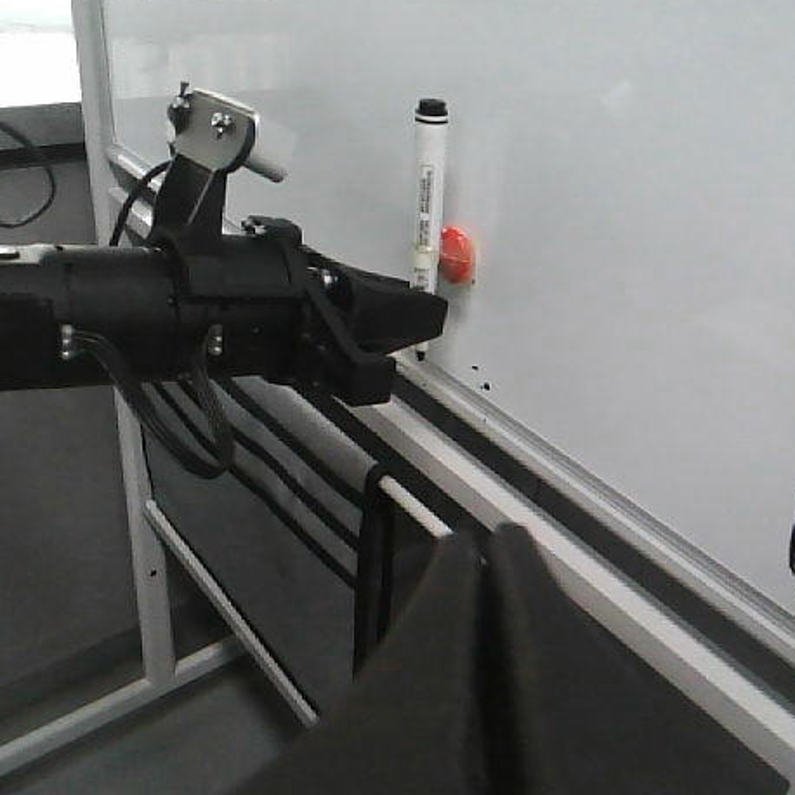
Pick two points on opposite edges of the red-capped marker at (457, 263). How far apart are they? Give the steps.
Actual size ≈ 2.8 cm
Edges: (457, 228), (457, 283)
Size in pixels = 283 − 228 = 55 px
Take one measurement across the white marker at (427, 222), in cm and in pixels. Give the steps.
Actual size ≈ 9.3 cm
Edges: (426, 290), (431, 99)
Size in pixels = √((431 − 426)² + (290 − 99)²) = 191 px
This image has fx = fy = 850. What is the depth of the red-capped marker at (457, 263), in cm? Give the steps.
Depth = focal length × actual size ÷ size in pixels = 850 × 2.8 ÷ 55 = 43.3 cm
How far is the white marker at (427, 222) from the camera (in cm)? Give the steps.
Depth = focal length × actual size ÷ size in pixels = 850 × 9.3 ÷ 191 = 41.4 cm
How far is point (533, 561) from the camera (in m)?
0.10
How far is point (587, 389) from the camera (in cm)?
39.0
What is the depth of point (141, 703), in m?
1.11
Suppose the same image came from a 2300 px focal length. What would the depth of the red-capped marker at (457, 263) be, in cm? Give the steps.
Depth = focal length × actual size ÷ size in pixels = 2300 × 2.8 ÷ 55 = 117.1 cm
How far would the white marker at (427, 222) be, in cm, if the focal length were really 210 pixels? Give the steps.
Depth = focal length × actual size ÷ size in pixels = 210 × 9.3 ÷ 191 = 10.2 cm
